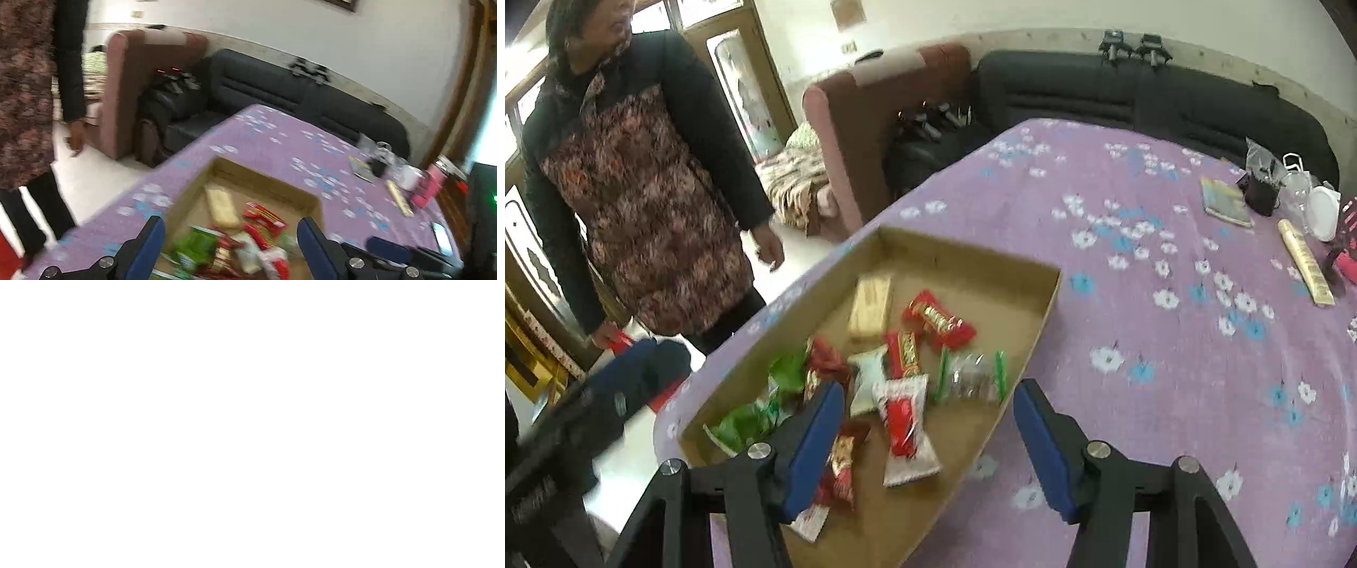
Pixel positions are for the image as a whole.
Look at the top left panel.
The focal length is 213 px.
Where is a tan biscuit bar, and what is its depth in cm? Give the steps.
Pixel: (222, 208)
Edges: (209, 210), (233, 202)
Size in pixels = sqrt((233 - 209)^2 + (210 - 202)^2) = 25 px
True size ≈ 3.9 cm
Distance = focal length * true size / size in pixels = 213 * 3.9 / 25 = 33.2 cm
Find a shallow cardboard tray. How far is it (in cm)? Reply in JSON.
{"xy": [303, 200], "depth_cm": 35.9}
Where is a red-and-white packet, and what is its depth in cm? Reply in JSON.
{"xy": [279, 271], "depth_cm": 22.6}
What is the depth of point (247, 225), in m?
0.286
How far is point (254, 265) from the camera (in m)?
0.238
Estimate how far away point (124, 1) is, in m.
1.783
